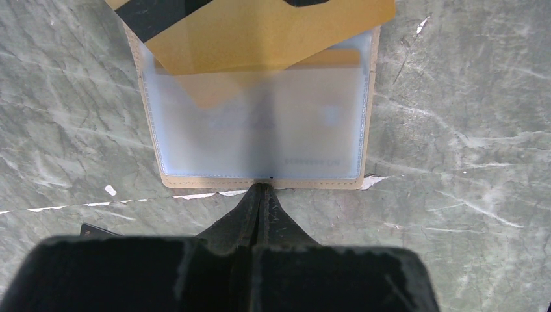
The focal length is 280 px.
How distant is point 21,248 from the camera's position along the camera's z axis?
19.2 centimetres

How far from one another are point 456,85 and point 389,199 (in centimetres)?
6.3

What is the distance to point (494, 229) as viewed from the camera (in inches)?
6.00

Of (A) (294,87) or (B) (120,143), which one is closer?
(A) (294,87)

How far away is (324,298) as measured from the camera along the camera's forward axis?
30 mm

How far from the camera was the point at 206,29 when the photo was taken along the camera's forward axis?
0.10 m

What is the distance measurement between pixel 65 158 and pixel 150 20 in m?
0.10

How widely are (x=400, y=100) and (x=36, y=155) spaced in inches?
7.55

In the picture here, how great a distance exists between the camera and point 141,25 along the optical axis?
10.6cm

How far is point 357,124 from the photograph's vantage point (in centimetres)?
11.9

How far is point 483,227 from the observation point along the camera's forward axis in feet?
0.50

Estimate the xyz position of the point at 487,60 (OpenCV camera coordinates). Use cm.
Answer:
(8.7, -4.0, 11.3)

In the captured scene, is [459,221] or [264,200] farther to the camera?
[459,221]

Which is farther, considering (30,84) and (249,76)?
(30,84)

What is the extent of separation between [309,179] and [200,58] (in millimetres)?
71

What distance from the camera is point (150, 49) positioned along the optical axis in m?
0.11

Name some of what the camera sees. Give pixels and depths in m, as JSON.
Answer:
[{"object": "card holder", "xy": [259, 139], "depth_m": 0.125}, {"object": "desk", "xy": [455, 162], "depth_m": 0.136}, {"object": "orange card", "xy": [259, 32], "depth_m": 0.104}]

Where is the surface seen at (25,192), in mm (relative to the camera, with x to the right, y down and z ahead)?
(-151, 21, 167)
